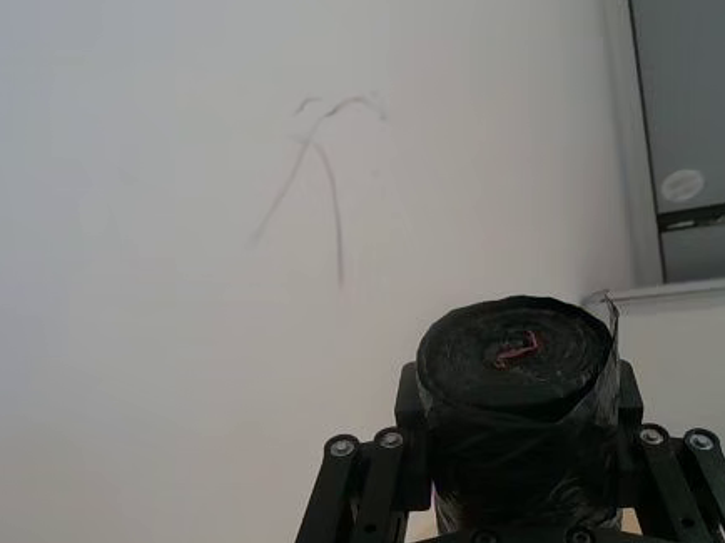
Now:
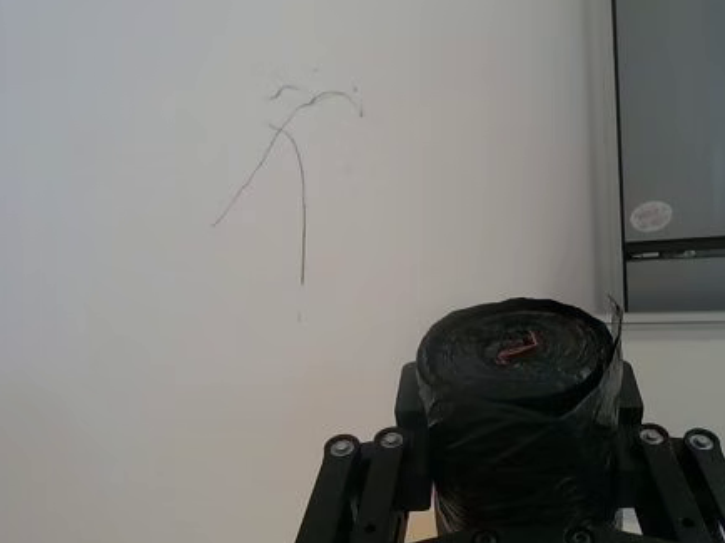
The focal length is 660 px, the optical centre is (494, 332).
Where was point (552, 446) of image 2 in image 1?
moved
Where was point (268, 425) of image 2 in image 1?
[322, 422]
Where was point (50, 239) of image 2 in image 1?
[109, 267]
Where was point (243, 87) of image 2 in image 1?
[268, 106]
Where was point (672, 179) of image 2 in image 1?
[702, 145]
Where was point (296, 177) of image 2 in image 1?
[326, 185]
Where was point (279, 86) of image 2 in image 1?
[302, 100]
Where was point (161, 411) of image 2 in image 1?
[222, 417]
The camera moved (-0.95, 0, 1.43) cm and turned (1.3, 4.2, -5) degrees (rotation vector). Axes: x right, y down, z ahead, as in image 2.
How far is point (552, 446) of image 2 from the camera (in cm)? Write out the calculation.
In image 1: it moved, so can't triangulate
Estimated depth ≈ 14.8 cm
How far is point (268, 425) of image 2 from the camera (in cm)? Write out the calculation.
In image 1: (322, 422)
Lens distortion: small
With the camera's turn undone = (322, 422) rotated by (-1.3, -4.2, 5) degrees = (261, 422)
Parallax in x = 261 - 268 = -7 px, too small to triangulate
Estimated depth ≈ 45.7 cm
